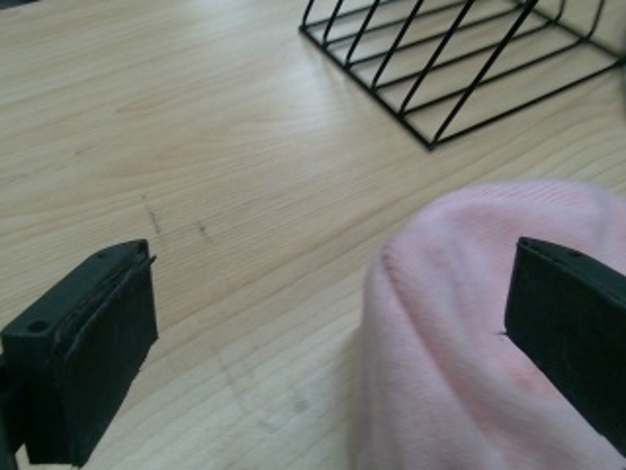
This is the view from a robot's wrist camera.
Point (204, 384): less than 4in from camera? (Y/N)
N.

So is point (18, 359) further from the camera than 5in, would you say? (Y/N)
N.

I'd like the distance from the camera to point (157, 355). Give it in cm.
Depth: 18.3cm.

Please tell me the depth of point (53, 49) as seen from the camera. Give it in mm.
317mm.

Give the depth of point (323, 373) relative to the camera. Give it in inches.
7.3in from the camera.

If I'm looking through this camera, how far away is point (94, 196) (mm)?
About 233mm from the camera.

